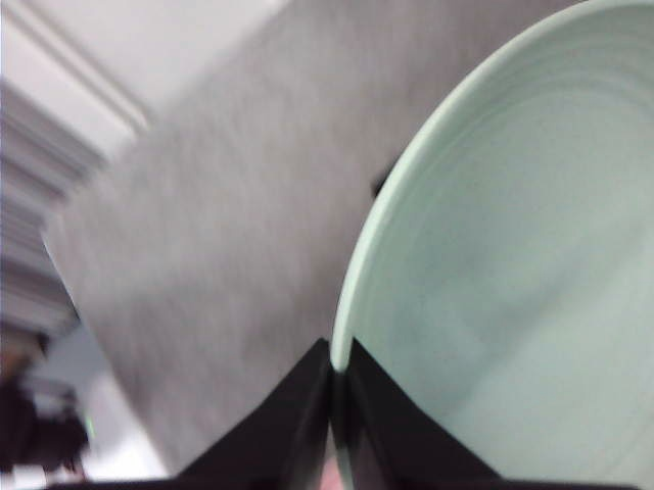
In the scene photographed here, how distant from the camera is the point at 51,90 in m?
1.235

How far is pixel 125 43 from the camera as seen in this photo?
1.293 m

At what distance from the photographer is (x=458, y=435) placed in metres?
0.149

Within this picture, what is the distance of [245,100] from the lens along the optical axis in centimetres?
67.9

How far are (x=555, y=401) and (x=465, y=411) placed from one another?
0.044 metres

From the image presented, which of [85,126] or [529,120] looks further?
[85,126]

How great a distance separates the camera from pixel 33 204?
137.4 cm

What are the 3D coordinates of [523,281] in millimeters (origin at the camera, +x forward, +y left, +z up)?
(155, -63, -13)

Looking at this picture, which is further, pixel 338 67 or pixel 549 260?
pixel 338 67

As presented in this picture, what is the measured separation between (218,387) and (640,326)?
0.412 meters

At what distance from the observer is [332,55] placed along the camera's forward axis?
65.5 cm

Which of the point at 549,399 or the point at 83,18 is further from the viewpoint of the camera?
the point at 83,18

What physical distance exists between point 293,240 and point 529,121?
41.6cm

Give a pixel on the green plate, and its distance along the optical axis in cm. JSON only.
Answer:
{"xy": [511, 256], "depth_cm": 15.0}

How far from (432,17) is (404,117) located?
0.165m

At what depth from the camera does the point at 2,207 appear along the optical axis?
1.317m

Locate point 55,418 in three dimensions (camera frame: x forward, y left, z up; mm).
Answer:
(500, 302, -189)

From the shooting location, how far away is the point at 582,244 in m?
0.164
